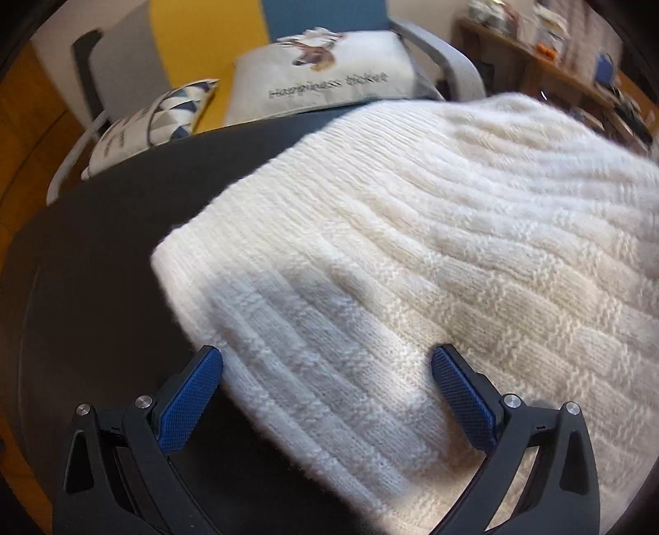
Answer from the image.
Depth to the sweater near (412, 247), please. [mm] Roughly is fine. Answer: Around 121mm
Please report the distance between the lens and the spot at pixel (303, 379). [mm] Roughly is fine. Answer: Around 104mm
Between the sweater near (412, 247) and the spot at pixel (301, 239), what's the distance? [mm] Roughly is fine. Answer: Around 58mm
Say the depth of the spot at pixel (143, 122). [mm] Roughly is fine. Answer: Around 486mm
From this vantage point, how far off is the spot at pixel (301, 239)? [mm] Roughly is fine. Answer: Around 135mm
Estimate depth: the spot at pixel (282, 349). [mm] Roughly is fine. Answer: Around 110mm
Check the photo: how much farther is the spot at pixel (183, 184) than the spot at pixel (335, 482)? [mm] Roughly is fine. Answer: Around 110mm
